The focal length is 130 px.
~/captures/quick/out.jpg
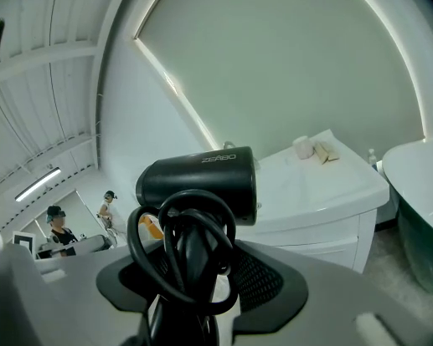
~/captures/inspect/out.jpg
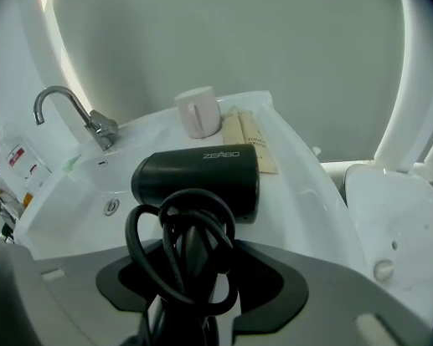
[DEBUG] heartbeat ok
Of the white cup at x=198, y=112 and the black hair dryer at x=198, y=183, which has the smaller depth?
black hair dryer
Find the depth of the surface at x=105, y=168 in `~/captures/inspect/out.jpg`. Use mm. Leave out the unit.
316
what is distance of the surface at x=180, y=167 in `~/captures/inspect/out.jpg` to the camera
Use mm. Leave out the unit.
113
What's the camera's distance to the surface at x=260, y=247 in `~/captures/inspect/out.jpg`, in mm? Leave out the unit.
85
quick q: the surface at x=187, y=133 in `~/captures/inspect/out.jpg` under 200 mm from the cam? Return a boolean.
False
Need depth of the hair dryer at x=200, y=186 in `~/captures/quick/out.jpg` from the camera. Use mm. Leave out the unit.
113
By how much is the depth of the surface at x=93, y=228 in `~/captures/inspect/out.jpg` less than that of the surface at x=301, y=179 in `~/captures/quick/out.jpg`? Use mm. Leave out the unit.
192
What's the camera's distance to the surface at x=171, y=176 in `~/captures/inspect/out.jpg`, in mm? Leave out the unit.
112
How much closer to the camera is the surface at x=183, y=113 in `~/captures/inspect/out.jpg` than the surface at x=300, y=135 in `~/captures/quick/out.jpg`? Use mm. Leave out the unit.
473
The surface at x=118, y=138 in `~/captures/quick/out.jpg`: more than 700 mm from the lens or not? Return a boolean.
True
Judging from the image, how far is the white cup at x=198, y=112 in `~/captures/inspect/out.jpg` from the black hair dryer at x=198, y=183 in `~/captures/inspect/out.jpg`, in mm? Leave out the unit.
176
